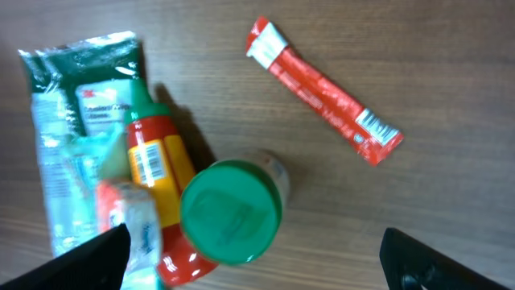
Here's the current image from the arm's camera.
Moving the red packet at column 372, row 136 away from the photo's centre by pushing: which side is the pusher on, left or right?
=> Left
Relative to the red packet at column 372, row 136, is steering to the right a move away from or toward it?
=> Toward
